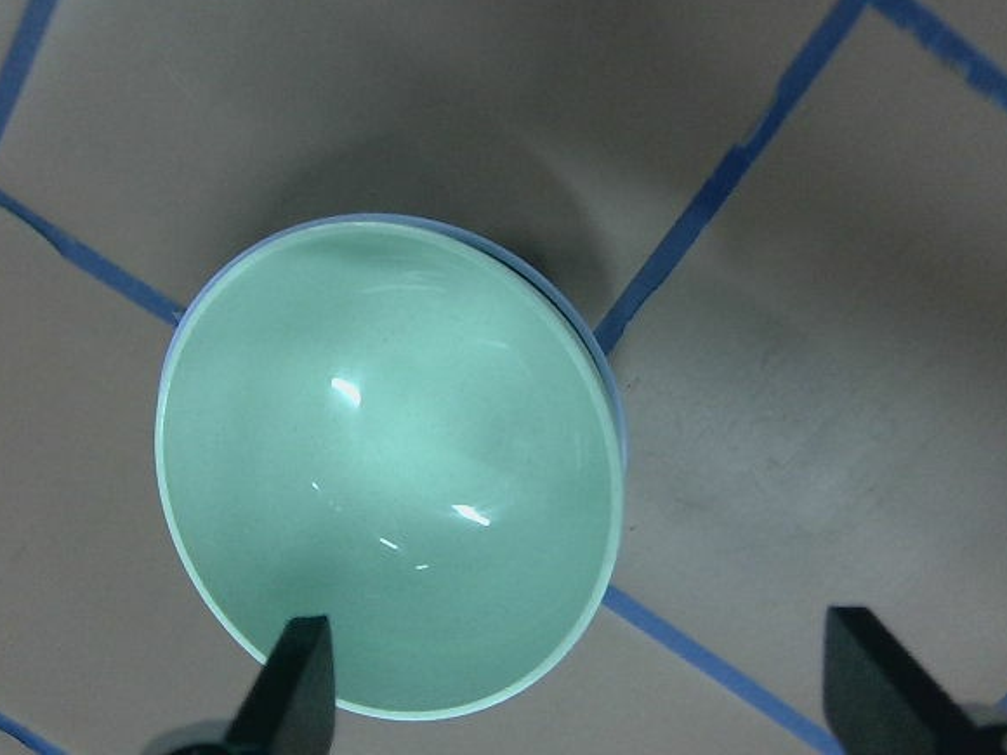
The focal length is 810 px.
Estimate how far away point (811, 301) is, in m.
0.300
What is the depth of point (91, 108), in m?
0.299
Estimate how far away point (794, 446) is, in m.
0.317
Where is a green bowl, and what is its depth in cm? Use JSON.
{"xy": [391, 426], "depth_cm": 31.6}
